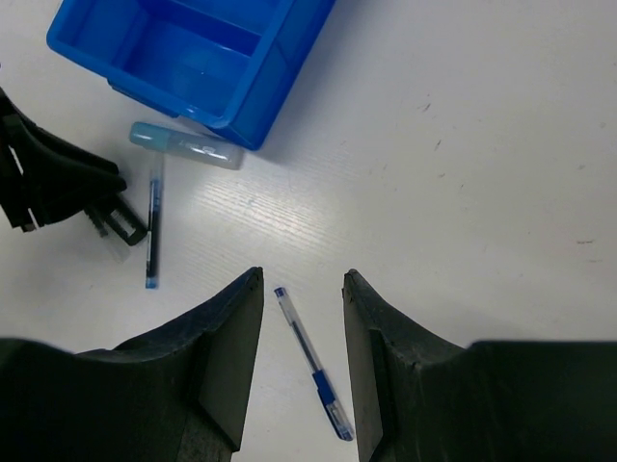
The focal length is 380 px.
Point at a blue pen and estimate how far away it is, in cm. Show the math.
Pixel: (333, 408)
Endpoints: (276, 289), (348, 440)
Size in pixels = sqrt((348 - 276)^2 + (440 - 289)^2) = 167 px
Physical size: about 15.2 cm
Depth = focal length * physical size / size in pixels = 380 * 15.2 / 167 = 34.6 cm
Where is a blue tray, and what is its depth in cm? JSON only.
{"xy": [217, 63], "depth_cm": 39.0}
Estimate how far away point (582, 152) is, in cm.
32.3
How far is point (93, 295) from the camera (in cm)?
39.9
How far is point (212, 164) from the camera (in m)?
0.384
